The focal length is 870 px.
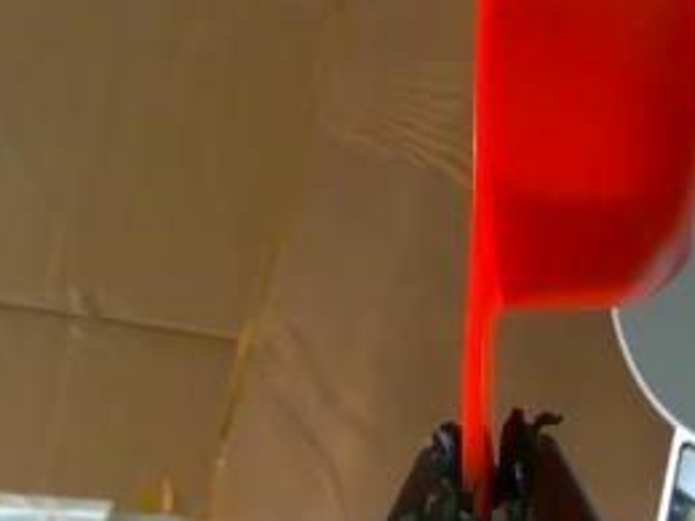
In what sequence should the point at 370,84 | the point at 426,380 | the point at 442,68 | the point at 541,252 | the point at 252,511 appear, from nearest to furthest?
1. the point at 541,252
2. the point at 426,380
3. the point at 442,68
4. the point at 370,84
5. the point at 252,511

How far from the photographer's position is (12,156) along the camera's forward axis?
0.894 metres

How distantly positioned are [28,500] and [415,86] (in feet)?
2.101

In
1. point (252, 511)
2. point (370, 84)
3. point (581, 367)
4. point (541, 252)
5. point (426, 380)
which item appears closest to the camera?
point (541, 252)

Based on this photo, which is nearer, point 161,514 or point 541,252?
point 541,252

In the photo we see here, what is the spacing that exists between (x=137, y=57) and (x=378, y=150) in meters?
0.319

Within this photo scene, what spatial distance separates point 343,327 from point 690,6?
2.061ft

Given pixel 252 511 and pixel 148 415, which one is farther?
pixel 148 415

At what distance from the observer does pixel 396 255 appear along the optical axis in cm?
63.4

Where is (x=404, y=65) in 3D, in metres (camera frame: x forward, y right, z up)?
(0.704, 0.049, 0.161)

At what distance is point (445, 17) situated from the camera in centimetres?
64.0

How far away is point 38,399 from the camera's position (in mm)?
965

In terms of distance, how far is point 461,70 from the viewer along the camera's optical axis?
59.2 cm

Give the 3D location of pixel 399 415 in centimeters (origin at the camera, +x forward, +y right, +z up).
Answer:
(57.3, 3.6, -10.0)

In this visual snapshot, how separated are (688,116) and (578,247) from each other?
18 mm

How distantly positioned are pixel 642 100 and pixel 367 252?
0.610 m

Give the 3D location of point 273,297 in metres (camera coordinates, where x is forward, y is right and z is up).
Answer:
(0.944, -0.074, -0.038)

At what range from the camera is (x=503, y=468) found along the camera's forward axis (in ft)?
0.283

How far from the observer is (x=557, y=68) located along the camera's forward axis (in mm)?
89

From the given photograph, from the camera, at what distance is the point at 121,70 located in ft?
2.951

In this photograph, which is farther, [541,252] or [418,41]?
[418,41]

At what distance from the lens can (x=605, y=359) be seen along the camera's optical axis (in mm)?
375
